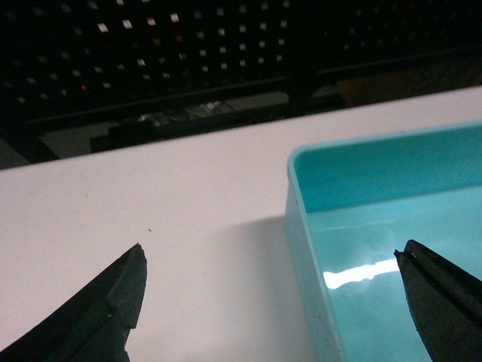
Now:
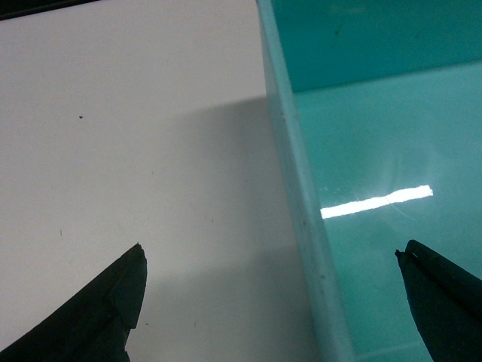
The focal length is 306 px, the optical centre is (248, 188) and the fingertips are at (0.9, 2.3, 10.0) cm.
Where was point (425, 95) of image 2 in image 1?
[388, 217]
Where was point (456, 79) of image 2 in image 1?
[407, 206]
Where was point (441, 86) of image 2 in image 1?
[398, 210]
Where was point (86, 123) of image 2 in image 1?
[153, 235]
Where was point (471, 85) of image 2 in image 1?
[417, 209]
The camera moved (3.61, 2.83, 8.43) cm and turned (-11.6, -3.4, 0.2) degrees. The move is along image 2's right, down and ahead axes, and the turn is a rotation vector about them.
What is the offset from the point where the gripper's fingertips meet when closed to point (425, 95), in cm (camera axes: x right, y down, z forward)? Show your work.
Same point in image 1: (388, 217)
Lens distortion: small
With the camera's turn undone = (388, 217) rotated by (11.6, 3.4, -0.2) degrees = (411, 154)
Disparity in y = 154 - 95 = 59 px
Pixels from centre = 154 - 188 = -34 px
Depth = (focal length × move down - pixels from centre × move ahead) / disparity = (306 × 2.83 - (-34) × 8.43) / 59 = (865.98 - (-286.62)) / 59 = 1152.6 / 59 = 19.5 cm
Right of the camera = (x - centre x) × depth / focal length = (425 - 248) × 19.5 / 306 = 11.3 cm
Down from the camera = (y - centre y) × depth / focal length = (95 - 188) × 19.5 / 306 = -5.9 cm
From the fingertips = (right, down, depth) - fingertips = (11.3, -5.9, 19.5) - (0.9, 2.3, 10.0) = (10.4, -8.2, 9.5) cm
Between the fingers? no
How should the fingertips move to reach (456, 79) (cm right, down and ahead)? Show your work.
Same point in image 1: (407, 206)
Lens distortion: small
With the camera's turn undone = (407, 206) rotated by (11.6, 3.4, -0.2) degrees = (432, 143)
Disparity in y = 143 - 79 = 64 px
Pixels from centre = 143 - 188 = -45 px
Depth = (focal length × move down - pixels from centre × move ahead) / disparity = (306 × 2.83 - (-45) × 8.43) / 64 = (865.98 - (-379.35)) / 64 = 1245.33 / 64 = 19.5 cm
Right of the camera = (x - centre x) × depth / focal length = (456 - 248) × 19.5 / 306 = 13.3 cm
Down from the camera = (y - centre y) × depth / focal length = (79 - 188) × 19.5 / 306 = -6.9 cm
From the fingertips = (right, down, depth) - fingertips = (13.3, -6.9, 19.5) - (0.9, 2.3, 10.0) = (12.4, -9.2, 9.5) cm
Between the fingers? no
